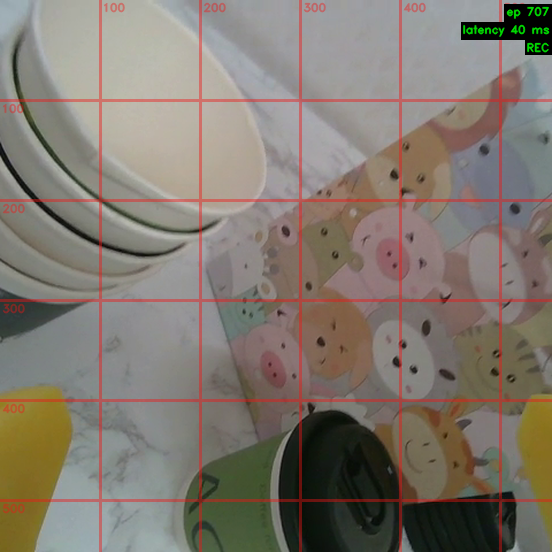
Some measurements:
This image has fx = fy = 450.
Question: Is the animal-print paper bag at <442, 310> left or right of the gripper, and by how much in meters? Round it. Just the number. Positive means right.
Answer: 0.09

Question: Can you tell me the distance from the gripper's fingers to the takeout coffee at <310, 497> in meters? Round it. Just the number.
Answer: 0.13

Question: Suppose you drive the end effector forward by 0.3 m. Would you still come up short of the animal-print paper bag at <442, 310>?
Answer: No

